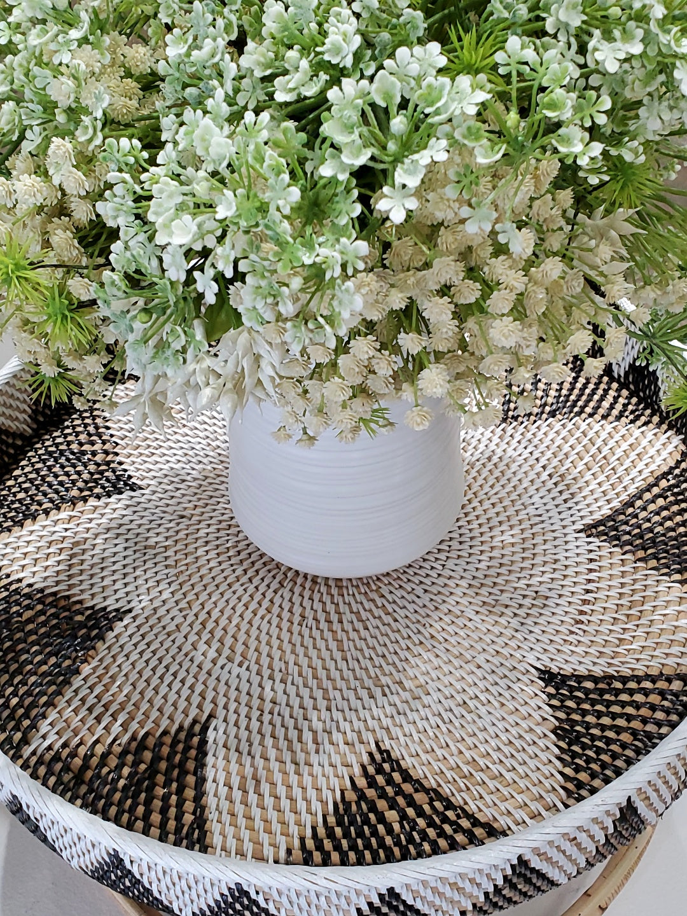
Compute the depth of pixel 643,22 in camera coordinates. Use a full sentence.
Pixel 643,22 has a depth from the camera of 0.554 metres.
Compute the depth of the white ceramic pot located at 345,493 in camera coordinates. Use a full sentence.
The white ceramic pot located at 345,493 has a depth from the camera of 0.750 metres.
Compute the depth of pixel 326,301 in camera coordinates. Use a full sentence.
Pixel 326,301 has a depth from the camera of 0.552 metres.
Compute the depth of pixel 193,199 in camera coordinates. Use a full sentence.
Pixel 193,199 has a depth from the camera of 0.550 metres.
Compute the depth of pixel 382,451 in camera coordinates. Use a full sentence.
Pixel 382,451 has a depth from the camera of 0.735 metres.
